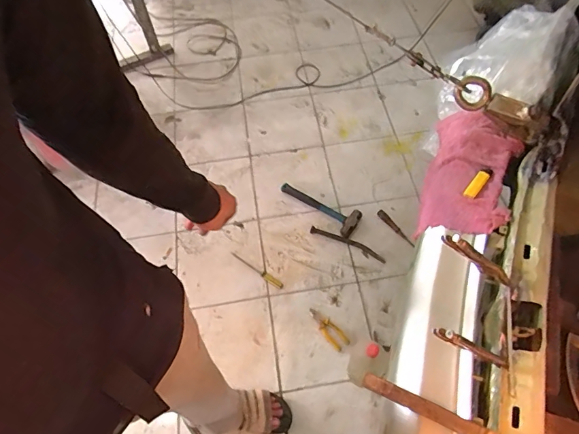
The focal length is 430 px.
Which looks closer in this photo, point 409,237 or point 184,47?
point 409,237

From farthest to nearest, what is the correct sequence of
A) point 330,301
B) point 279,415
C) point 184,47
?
point 184,47 > point 330,301 > point 279,415

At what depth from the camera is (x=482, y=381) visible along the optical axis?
670mm

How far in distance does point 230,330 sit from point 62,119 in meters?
1.127

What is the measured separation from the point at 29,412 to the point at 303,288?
1.139m

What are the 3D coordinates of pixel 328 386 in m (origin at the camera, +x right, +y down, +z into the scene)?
(0.119, 0.518, 1.295)

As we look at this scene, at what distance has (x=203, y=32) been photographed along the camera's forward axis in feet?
7.536

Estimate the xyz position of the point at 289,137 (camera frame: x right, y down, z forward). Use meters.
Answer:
(0.001, -0.343, 1.828)

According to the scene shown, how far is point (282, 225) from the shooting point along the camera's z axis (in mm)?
1597

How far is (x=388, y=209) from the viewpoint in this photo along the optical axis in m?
1.647

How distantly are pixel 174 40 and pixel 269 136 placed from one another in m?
0.951

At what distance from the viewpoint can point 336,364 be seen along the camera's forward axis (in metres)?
1.325

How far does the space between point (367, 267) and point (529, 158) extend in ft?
2.394

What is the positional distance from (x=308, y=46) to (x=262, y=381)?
5.175 feet

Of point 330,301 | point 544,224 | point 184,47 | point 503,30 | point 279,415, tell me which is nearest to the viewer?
point 544,224

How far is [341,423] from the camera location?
1.239 meters

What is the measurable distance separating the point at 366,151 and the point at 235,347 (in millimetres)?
967

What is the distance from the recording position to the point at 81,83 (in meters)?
0.369

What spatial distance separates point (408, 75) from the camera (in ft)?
6.282

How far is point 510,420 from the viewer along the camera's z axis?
0.610 metres

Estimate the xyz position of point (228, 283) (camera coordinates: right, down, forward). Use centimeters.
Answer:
(-21.3, 23.4, 150.7)

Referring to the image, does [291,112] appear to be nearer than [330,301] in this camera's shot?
No

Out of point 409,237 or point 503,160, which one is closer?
point 503,160
